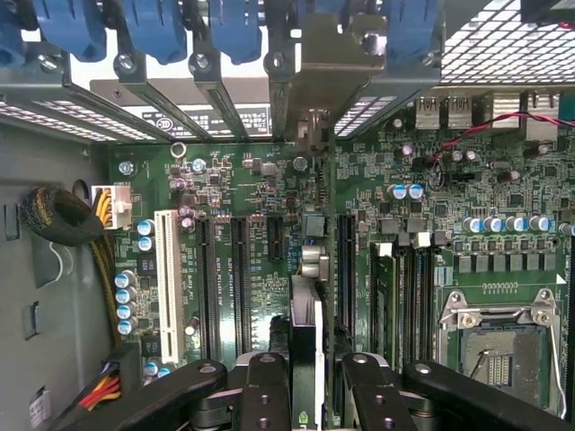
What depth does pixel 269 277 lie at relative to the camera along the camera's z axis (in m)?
0.208

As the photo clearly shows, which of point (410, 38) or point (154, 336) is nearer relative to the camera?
point (410, 38)

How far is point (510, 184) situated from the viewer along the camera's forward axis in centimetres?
20.9

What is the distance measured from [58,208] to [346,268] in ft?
0.482

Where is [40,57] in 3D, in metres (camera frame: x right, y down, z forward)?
(-0.064, -0.042, 0.091)

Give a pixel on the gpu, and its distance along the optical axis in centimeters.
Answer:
(307,332), 12.6 centimeters

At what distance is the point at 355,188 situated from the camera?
206 mm

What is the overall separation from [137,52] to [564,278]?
0.836 feet

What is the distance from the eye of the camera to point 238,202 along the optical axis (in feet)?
0.673

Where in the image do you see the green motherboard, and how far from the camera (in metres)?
[233,197], 0.205 metres

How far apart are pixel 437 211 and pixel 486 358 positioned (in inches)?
3.79

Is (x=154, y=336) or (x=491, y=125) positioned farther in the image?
(x=154, y=336)

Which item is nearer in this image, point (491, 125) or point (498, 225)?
point (491, 125)

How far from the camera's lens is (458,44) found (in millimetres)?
120

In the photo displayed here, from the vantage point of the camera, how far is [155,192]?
203mm

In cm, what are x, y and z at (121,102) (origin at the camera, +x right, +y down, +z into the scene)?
(-5.6, -4.0, 11.9)

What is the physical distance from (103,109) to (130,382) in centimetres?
14.9

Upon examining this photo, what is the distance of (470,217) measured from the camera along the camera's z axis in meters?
0.208

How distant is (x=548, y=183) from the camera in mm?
210
